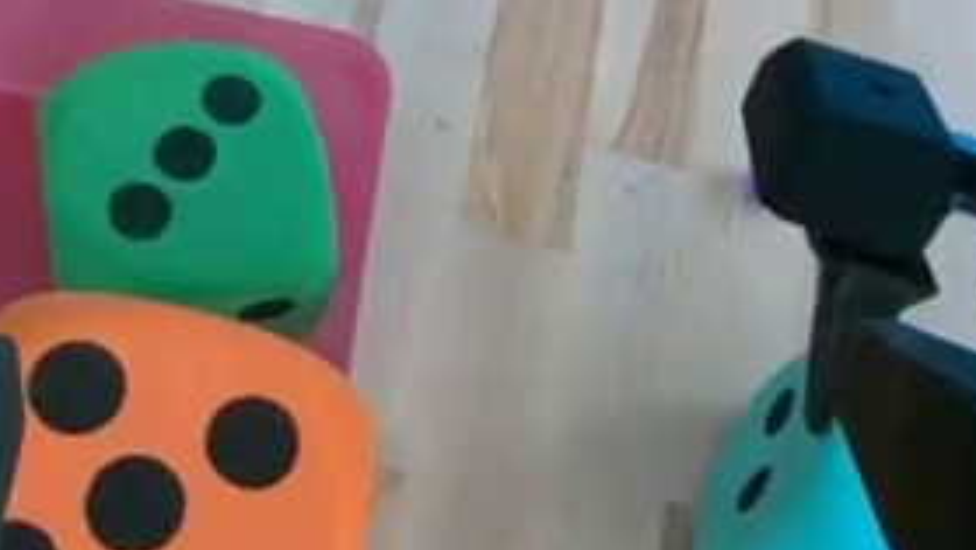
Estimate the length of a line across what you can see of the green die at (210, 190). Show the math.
Actual size ~ 7.8 cm
Endpoints: (43, 190), (330, 190)
Size in the image = 330 - 43 = 287 px
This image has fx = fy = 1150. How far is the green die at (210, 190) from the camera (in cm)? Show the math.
Depth = focal length * actual size / size in the image = 1150 * 7.8 / 287 = 31.3 cm
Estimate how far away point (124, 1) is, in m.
0.364
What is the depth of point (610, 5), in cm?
46.8
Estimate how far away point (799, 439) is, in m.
0.325
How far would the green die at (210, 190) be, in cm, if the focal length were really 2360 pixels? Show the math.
Depth = focal length * actual size / size in the image = 2360 * 7.8 / 287 = 64.1 cm
